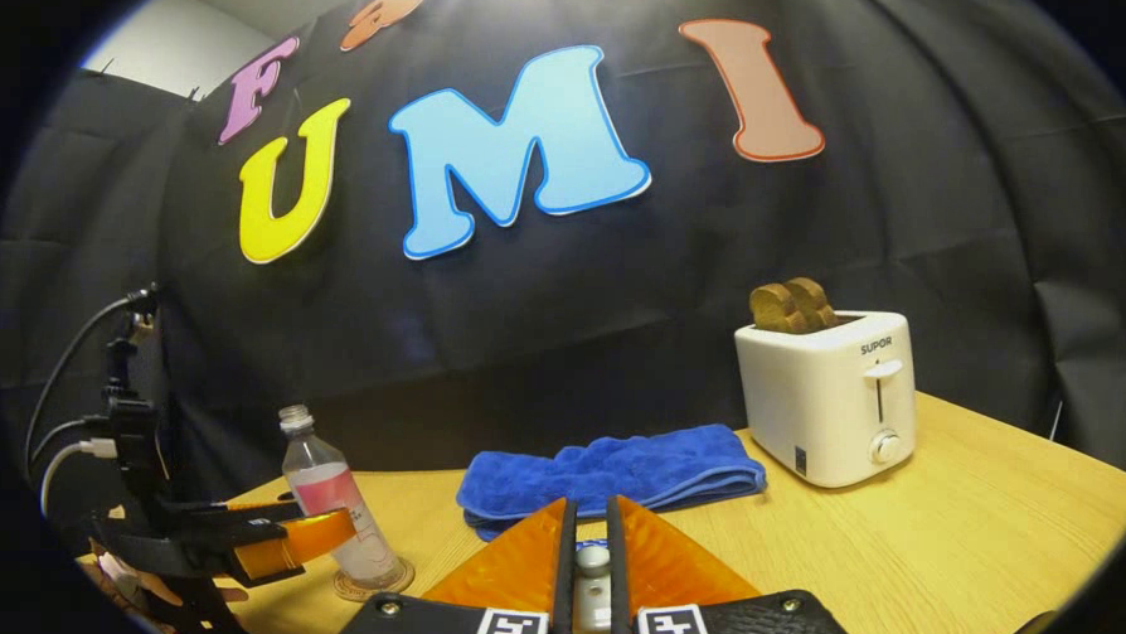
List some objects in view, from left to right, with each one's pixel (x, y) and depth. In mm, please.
yellow letter U: [265, 237]; 519 mm
clear plastic bottle: [321, 480]; 227 mm
blue letter M: [556, 106]; 487 mm
blue towel: [707, 463]; 348 mm
brown letter I: [772, 129]; 471 mm
white toaster: [834, 406]; 265 mm

